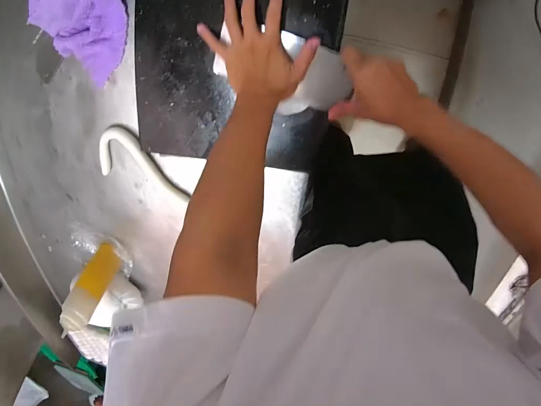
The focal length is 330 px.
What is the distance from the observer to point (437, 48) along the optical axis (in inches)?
39.69

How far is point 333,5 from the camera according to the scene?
372 millimetres

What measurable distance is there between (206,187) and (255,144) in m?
0.091

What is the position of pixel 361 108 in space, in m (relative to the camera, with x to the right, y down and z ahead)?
(0.119, -0.124, 0.406)

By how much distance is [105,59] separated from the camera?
1.527ft

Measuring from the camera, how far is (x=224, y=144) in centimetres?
33.1

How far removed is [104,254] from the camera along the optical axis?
732 mm

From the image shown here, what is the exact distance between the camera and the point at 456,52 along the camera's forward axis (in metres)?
0.980

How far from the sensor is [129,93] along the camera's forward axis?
486 millimetres

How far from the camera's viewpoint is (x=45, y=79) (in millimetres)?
502

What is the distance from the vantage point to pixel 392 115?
367 mm

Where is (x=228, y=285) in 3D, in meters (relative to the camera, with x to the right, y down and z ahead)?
(-0.033, 0.065, 0.249)

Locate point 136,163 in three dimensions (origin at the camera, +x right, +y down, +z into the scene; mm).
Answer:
(-255, -74, 579)
